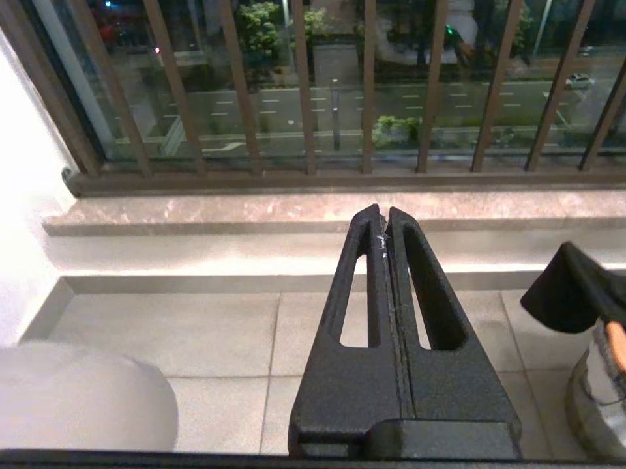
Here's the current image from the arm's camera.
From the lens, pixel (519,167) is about 94 cm away.
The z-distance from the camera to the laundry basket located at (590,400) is 69 cm.
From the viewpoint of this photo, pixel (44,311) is 109 cm away.
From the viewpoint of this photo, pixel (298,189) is 98 cm away.
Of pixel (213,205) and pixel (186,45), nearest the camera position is pixel (186,45).
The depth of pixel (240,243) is 104 cm.
